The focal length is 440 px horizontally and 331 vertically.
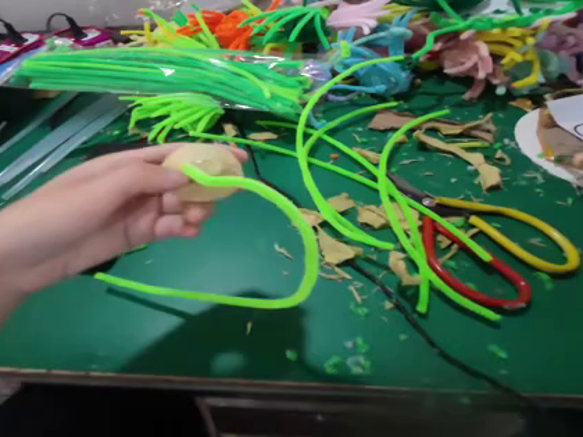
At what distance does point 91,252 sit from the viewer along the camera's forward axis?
8.51 inches

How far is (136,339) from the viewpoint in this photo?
0.331 m

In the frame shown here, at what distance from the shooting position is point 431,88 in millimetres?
494

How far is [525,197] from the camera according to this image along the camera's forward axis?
39.9 centimetres

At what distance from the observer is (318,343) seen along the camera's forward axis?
1.067 ft

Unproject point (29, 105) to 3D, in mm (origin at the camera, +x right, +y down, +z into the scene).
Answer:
(-330, -180, 496)

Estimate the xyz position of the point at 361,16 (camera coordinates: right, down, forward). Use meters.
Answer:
(0.079, -0.282, 0.426)

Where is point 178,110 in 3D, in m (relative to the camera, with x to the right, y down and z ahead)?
(-0.113, -0.138, 0.414)

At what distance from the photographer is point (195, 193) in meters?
0.203

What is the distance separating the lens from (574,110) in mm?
442

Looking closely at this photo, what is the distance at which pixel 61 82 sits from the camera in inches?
16.48

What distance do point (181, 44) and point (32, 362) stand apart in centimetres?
42.6

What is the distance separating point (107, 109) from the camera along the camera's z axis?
47.8 cm
